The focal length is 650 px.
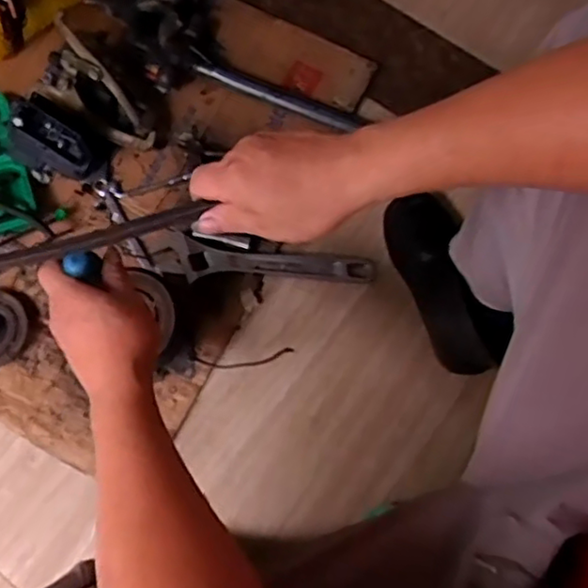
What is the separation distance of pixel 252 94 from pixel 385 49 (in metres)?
0.240

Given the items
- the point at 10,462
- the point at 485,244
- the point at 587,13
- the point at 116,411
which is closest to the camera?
the point at 116,411

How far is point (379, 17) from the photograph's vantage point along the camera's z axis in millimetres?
1050

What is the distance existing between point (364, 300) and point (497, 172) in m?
0.489

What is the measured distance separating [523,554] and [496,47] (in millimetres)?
1037

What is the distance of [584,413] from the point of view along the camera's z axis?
0.476 metres

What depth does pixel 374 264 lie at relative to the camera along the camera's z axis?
2.985ft

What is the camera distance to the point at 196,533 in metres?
0.381

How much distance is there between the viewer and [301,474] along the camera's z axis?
2.748 ft

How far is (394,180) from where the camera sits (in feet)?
1.372

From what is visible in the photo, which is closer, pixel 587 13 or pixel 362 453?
pixel 587 13

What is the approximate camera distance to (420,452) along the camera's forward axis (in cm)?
85.8

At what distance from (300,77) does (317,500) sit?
23.83 inches

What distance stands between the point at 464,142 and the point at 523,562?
0.265m

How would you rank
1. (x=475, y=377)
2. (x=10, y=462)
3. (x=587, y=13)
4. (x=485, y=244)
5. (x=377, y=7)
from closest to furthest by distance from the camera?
(x=587, y=13) < (x=485, y=244) < (x=10, y=462) < (x=475, y=377) < (x=377, y=7)

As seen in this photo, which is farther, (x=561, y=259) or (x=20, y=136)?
(x=20, y=136)

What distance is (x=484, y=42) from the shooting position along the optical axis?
123.2 centimetres

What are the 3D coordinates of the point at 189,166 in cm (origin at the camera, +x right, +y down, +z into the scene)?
(-15.2, -18.3, 91.4)

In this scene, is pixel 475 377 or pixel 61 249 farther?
pixel 475 377

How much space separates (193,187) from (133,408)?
161 mm

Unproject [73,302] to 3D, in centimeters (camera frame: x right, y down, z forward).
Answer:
(-16.7, 0.7, 47.3)

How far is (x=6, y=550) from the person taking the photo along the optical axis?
0.775m

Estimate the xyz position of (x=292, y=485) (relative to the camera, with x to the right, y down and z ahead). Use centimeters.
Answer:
(-0.5, 24.1, 83.3)
